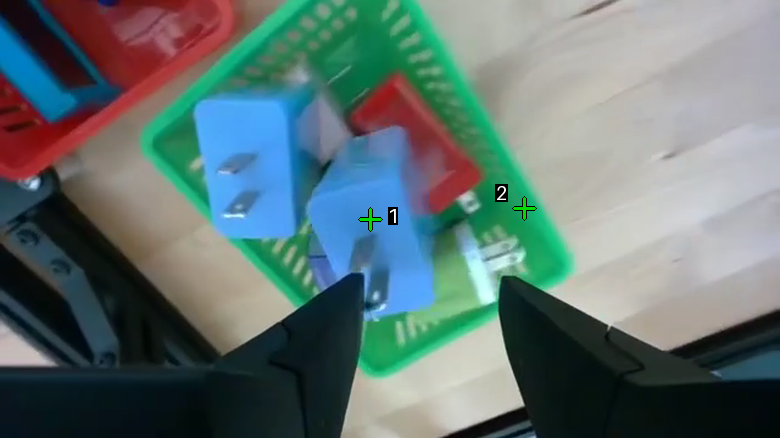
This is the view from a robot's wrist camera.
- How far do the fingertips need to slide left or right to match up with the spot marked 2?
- For the spot marked 2: 0.05 metres right.
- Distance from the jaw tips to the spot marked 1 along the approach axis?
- That'd be 0.02 metres.
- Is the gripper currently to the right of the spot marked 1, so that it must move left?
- yep
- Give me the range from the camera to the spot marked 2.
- Estimated at 0.17 metres.
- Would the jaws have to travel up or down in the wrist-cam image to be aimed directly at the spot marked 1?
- Nudge it up.
